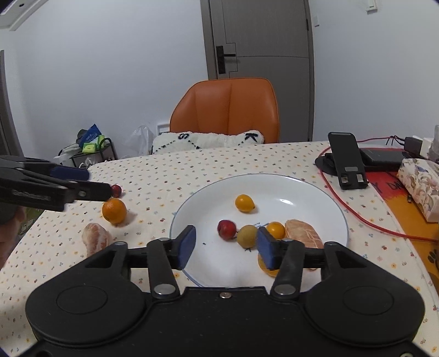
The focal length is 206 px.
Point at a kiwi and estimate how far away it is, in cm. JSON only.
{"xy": [247, 236], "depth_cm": 22.8}
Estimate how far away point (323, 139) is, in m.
1.531
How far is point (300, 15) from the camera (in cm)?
119.4
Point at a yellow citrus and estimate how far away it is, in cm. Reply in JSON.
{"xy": [244, 203], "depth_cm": 28.1}
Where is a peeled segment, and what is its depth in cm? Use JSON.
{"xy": [303, 233], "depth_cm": 21.2}
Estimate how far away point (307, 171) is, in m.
0.385
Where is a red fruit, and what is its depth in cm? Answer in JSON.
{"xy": [226, 229], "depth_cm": 24.0}
